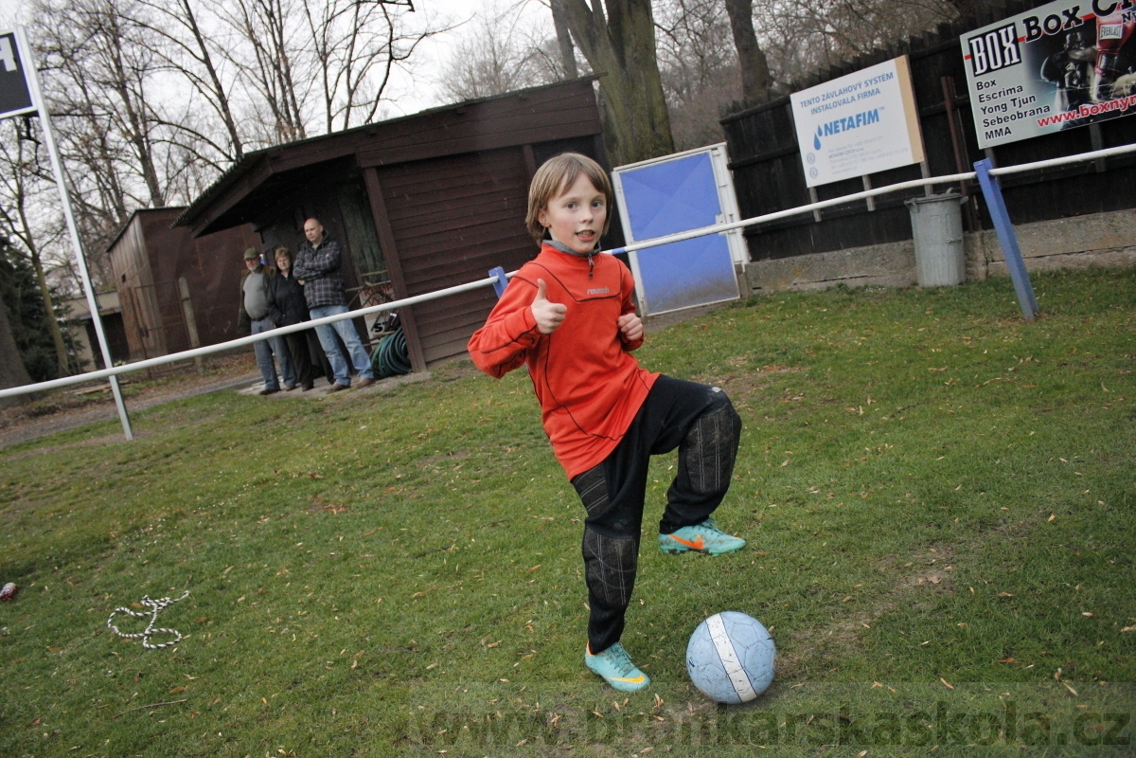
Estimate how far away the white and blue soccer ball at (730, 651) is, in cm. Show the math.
Opposite edges: (730, 610), (730, 703)
Real size ≈ 30.3 cm
Size in the image = 703 - 610 = 93 px
Focal length ≈ 910 px
Distance from the camera = focal length * real size / size in the image = 910 * 30.3 / 93 = 296.5 cm
